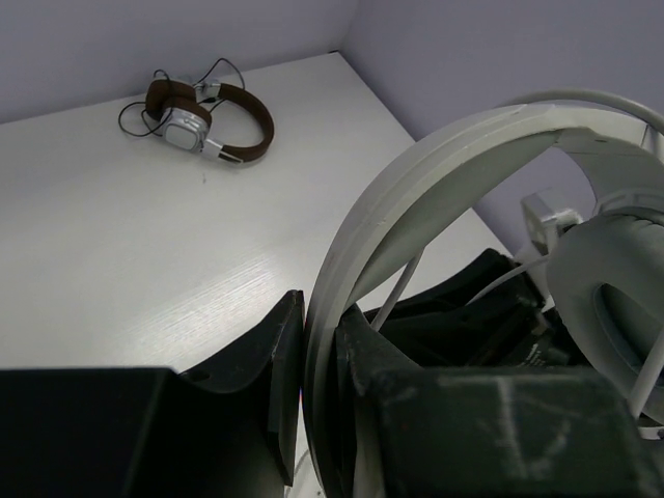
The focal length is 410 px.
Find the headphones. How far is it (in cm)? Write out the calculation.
Location: (171, 103)
Endpoints: (146, 99), (273, 135)
Size in the image = sqrt((273 - 146)**2 + (135 - 99)**2) = 132 px
True size ~ 19.8 cm
Distance = focal length * true size / size in the image = 410 * 19.8 / 132 = 61.5 cm
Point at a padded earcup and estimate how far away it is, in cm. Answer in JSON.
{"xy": [605, 269], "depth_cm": 15.4}
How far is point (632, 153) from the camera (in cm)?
13.4
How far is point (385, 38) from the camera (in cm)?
82.6
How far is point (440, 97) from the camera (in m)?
0.795
